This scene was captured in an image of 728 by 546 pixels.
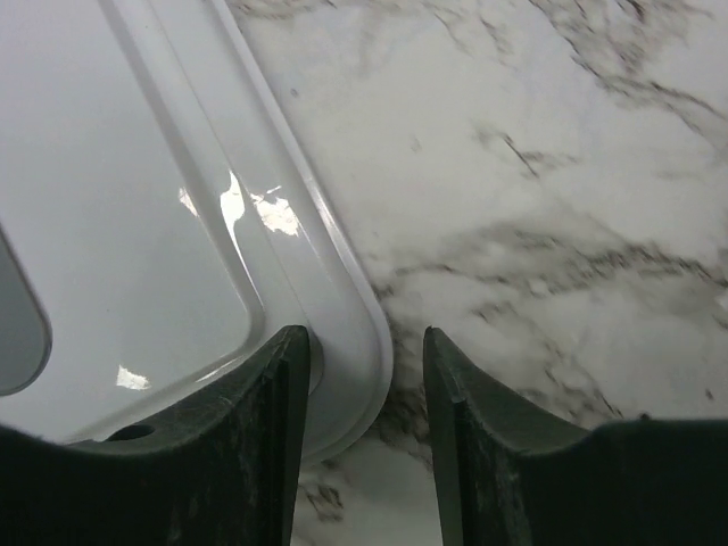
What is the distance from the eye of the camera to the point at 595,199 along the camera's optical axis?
15.6 centimetres

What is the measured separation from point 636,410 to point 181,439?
0.14m

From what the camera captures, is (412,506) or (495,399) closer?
(495,399)

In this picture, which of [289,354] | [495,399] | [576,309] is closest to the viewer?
[495,399]

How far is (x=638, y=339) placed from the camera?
154 mm

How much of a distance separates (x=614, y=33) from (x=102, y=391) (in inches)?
8.01

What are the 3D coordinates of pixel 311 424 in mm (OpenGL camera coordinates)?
(-17, -49, -160)

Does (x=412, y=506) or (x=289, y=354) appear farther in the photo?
(x=412, y=506)

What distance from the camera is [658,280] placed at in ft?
0.50

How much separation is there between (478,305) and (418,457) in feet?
0.17

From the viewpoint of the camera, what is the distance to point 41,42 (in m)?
0.17

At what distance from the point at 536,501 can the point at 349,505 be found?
4.94 inches

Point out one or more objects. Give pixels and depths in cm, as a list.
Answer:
- white lid (125, 137): 16.4 cm

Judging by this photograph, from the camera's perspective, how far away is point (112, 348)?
163 millimetres

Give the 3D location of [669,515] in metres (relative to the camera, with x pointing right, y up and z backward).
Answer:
(0.019, -0.015, -0.029)

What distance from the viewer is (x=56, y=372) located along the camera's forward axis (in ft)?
0.54

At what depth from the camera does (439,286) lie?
0.521 ft

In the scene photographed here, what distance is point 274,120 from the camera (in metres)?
0.16
